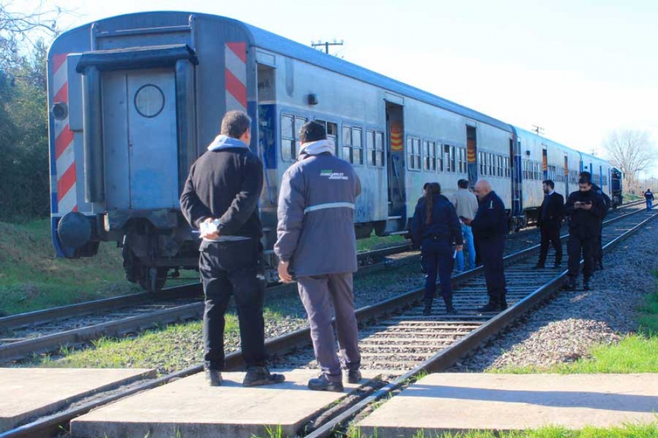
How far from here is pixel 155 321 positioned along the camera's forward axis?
1006 centimetres

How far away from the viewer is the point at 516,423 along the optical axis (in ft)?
15.5

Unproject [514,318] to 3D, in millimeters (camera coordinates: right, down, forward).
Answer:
(2214, 1186, 10250)

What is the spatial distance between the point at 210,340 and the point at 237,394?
53cm

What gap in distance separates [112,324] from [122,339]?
1.29 feet

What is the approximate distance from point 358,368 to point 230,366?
1414 millimetres

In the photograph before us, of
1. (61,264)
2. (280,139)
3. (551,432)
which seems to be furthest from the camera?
(61,264)

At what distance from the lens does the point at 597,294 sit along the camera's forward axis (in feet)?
41.0

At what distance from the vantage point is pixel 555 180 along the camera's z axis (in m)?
36.0

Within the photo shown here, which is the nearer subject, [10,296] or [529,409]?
[529,409]

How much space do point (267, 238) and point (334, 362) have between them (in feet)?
19.7

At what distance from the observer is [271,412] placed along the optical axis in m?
5.09

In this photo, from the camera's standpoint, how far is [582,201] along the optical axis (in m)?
12.6

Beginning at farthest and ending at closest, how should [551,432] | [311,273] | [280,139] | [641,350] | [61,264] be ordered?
[61,264] > [280,139] > [641,350] > [311,273] > [551,432]

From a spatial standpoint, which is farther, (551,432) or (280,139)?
(280,139)

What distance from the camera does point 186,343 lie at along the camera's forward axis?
8.73 metres

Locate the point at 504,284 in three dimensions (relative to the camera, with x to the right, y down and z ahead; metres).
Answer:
(2.19, 0.82, 10.73)

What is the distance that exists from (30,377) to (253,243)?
2.11 metres

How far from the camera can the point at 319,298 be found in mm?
5859

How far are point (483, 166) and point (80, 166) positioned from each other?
14382 mm

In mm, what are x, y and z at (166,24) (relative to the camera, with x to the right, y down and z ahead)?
(-2180, -2605, 11484)

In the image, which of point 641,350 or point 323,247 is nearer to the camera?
point 323,247

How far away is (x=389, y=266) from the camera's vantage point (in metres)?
17.7
